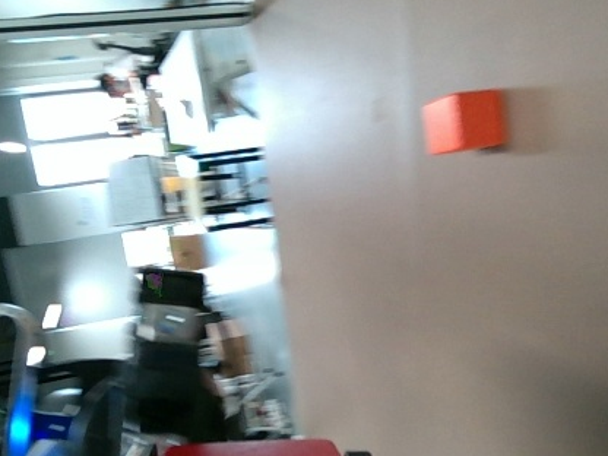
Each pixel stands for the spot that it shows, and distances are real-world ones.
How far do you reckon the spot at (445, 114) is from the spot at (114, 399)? 14.3 inches
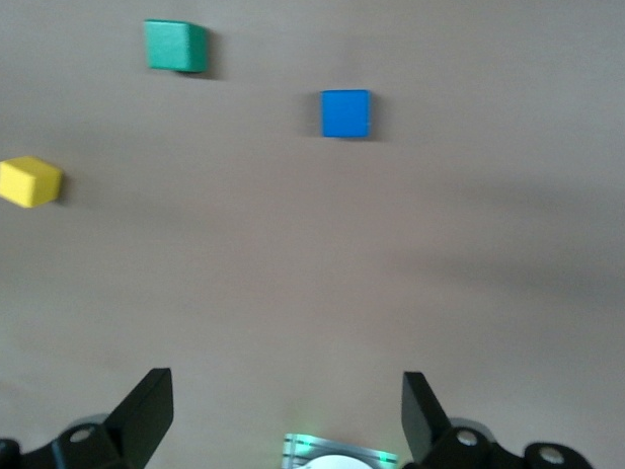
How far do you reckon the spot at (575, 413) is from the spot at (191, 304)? 24.0 inches
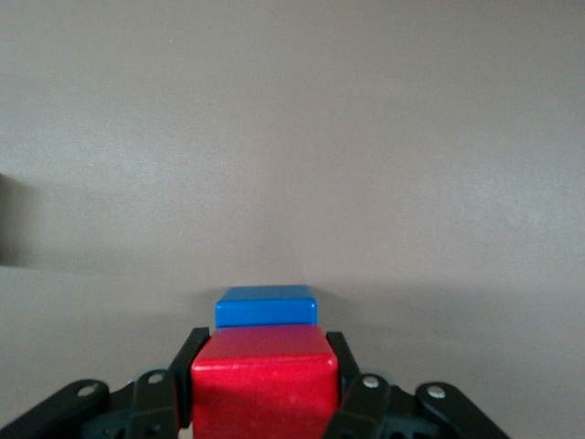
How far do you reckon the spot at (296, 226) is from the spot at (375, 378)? 4.7 inches
